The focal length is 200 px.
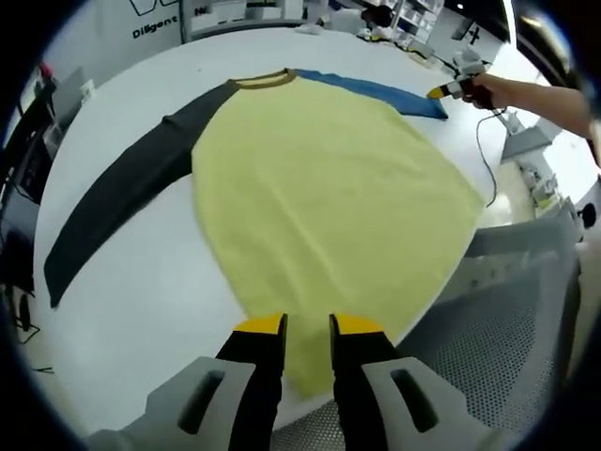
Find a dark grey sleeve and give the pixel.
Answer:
[122,188]

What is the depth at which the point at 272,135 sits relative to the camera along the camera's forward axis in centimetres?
22.2

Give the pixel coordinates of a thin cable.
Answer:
(486, 160)

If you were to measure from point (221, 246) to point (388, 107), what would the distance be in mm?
349

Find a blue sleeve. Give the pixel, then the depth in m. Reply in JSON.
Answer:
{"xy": [376, 91], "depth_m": 0.333}

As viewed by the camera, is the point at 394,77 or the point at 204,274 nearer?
the point at 204,274

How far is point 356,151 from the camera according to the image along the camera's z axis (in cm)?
23.1

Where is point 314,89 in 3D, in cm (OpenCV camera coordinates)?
(1.7, -23.4, 28.7)

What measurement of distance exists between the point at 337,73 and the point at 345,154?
291 mm

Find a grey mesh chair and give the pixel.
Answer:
(526, 348)

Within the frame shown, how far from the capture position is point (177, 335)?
0.12 meters

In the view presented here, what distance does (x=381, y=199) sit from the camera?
0.667ft

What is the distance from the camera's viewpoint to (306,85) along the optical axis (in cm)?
29.0

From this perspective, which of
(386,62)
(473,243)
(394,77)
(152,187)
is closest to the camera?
(152,187)

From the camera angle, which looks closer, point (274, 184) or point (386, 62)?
point (274, 184)

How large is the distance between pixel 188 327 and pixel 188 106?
30.7cm

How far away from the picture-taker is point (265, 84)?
280mm

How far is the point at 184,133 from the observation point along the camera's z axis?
207 mm

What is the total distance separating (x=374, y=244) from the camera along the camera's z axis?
0.18 m

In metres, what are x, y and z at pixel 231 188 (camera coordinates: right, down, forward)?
(-0.071, -0.036, 0.183)

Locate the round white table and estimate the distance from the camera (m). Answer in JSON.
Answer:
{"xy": [141, 282], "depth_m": 0.130}

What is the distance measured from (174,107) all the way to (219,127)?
13.3cm
